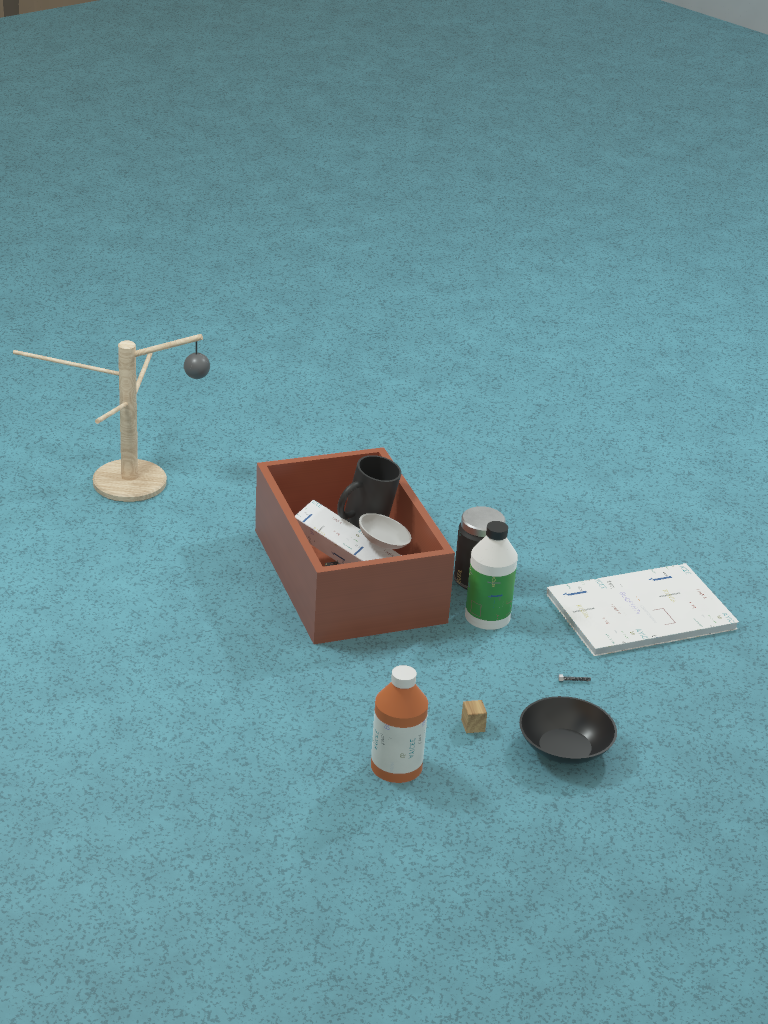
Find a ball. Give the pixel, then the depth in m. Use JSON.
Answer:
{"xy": [196, 366], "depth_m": 2.617}

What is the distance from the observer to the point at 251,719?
228.5 cm

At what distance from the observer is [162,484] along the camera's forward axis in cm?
274.4

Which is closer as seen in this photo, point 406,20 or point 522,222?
point 522,222

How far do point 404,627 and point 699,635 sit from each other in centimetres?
42.2

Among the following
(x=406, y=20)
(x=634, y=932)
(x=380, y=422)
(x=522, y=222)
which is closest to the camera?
(x=634, y=932)

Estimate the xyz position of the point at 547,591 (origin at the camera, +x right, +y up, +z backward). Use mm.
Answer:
(239, -116, -2566)

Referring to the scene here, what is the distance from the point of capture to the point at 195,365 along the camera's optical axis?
8.585ft

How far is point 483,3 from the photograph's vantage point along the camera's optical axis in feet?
16.956

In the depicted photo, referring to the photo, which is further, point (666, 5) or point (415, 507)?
point (666, 5)

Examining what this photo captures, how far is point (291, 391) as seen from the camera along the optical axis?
305.5 centimetres

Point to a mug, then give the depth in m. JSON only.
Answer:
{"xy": [370, 489], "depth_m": 2.511}

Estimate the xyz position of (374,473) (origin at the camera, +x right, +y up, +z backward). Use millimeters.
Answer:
(-14, 56, -2569)

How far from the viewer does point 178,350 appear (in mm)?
3162

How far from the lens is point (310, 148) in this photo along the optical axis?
406.7cm

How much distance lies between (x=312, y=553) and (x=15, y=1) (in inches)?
115.26

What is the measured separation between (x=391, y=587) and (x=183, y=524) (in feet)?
1.345

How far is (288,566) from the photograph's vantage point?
250.8cm

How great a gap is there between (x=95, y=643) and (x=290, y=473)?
411 millimetres
